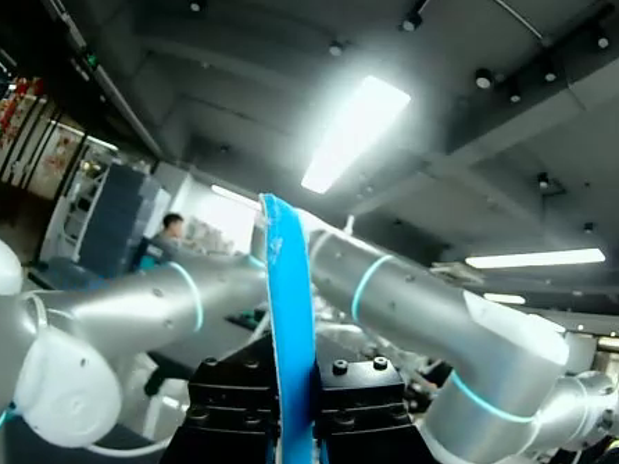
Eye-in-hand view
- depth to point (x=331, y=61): 2275 millimeters
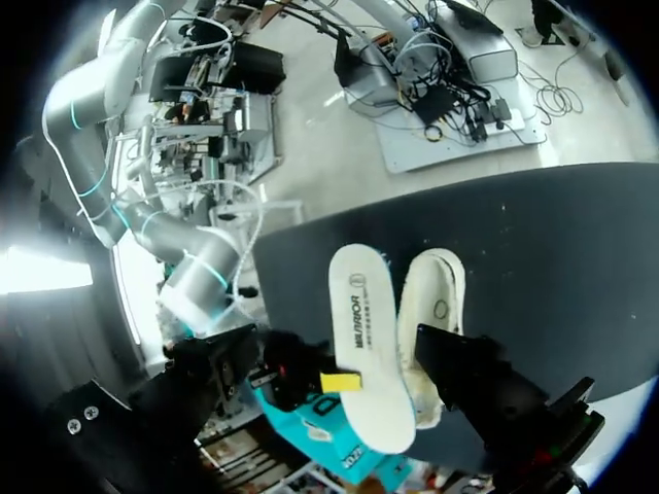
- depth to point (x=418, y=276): 262 millimeters
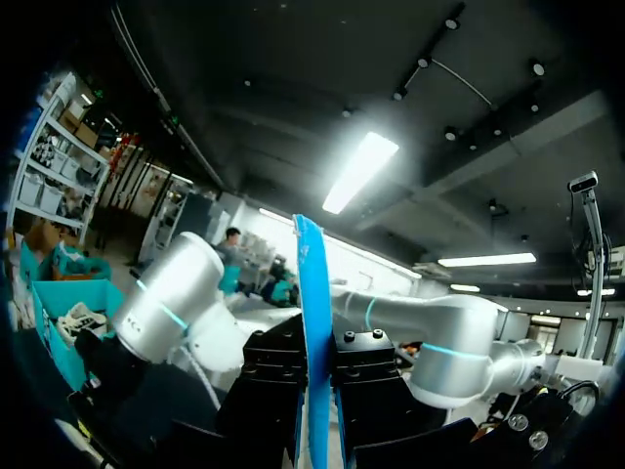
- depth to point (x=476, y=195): 2325 millimeters
